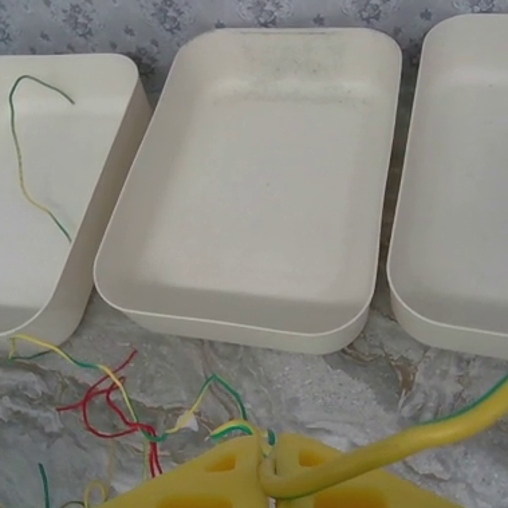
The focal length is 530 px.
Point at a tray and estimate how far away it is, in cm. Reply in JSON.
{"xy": [241, 237], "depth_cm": 55.6}
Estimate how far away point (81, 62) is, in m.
0.637
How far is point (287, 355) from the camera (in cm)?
48.9
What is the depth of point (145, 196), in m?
0.552
